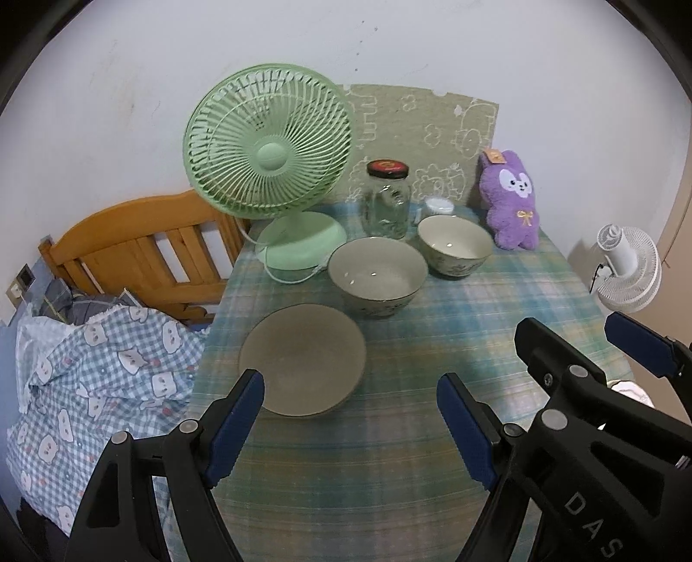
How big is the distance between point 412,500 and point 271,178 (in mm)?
385

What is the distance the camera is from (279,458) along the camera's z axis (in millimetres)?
240

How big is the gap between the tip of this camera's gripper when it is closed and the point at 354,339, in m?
0.13

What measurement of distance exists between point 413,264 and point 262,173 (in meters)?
0.23

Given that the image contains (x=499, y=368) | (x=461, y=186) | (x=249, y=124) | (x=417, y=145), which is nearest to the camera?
(x=249, y=124)

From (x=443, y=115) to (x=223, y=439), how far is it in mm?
592

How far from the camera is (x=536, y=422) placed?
48 millimetres

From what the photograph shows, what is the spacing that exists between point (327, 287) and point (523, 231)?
1.338 ft

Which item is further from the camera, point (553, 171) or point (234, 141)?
point (553, 171)

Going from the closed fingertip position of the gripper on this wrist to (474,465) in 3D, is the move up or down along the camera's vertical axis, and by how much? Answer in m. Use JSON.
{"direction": "down", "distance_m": 0.020}

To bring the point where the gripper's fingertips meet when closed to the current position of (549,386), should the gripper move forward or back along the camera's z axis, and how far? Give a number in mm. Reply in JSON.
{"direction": "back", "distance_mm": 62}

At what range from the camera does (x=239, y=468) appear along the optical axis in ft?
0.75

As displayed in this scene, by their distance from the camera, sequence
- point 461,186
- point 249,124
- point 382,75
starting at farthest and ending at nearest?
point 461,186
point 382,75
point 249,124

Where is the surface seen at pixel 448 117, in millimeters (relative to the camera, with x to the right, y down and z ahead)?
(202, -375, 419)

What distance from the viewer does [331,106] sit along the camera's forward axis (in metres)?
0.25

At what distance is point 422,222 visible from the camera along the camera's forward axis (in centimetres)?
40.7

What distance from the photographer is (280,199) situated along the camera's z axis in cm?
31.2

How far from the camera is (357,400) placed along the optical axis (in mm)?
286

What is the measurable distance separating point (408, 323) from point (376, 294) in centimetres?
6.1

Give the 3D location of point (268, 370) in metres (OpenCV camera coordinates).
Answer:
(-0.084, 0.071, 0.261)

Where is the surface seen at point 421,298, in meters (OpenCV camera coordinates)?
(0.108, -0.004, 0.389)

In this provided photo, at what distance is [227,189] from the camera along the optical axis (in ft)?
0.93

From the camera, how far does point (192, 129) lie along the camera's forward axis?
0.21 m

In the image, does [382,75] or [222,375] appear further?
[382,75]

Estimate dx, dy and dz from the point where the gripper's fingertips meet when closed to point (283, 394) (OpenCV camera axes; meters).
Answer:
(-0.063, 0.055, 0.112)

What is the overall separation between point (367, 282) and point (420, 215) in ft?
0.69

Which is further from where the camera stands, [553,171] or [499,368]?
[553,171]
